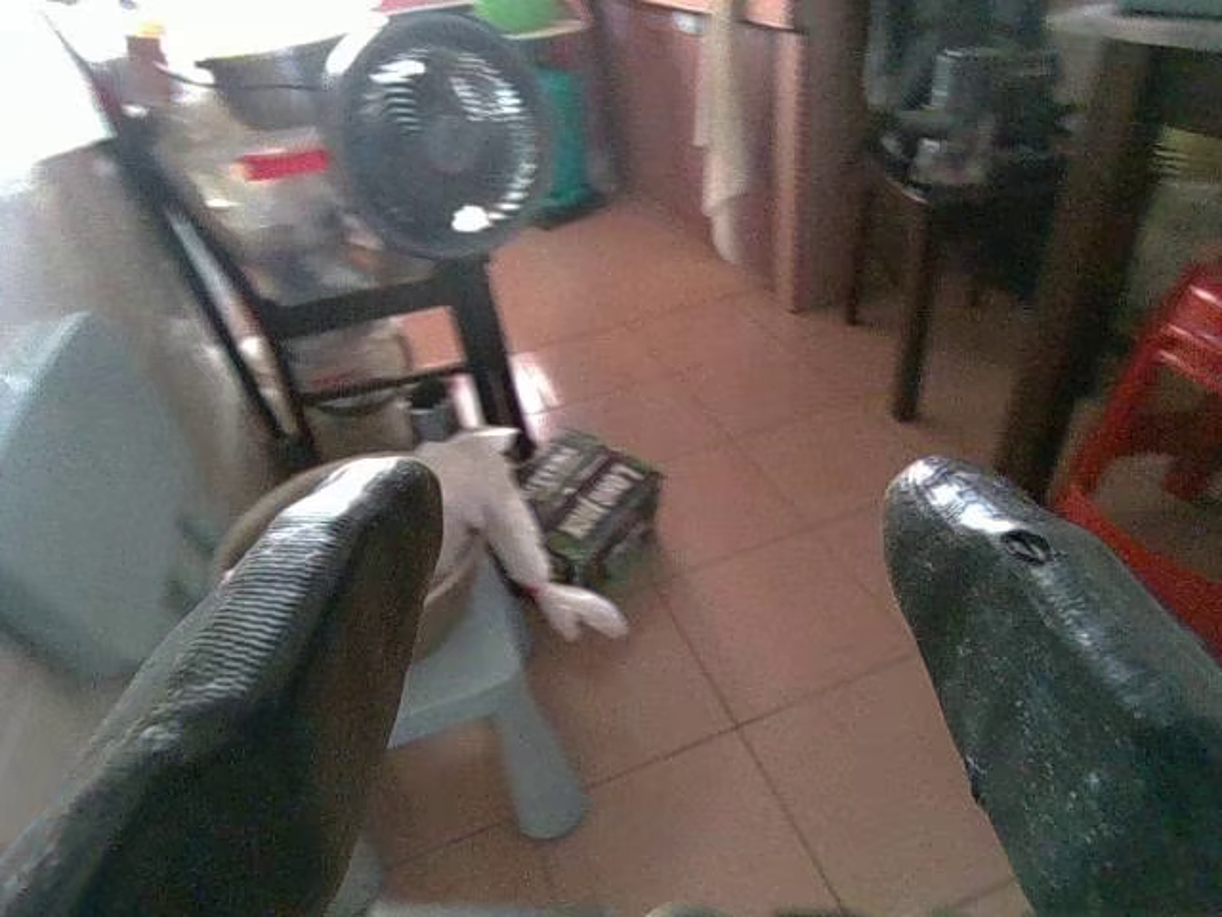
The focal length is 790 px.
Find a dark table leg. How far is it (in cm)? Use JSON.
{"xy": [1100, 205], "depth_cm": 90.4}
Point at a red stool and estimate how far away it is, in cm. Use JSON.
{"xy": [1180, 342], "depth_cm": 87.2}
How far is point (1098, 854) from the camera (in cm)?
6.1
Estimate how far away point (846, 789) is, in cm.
89.3
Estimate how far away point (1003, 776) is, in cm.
7.3
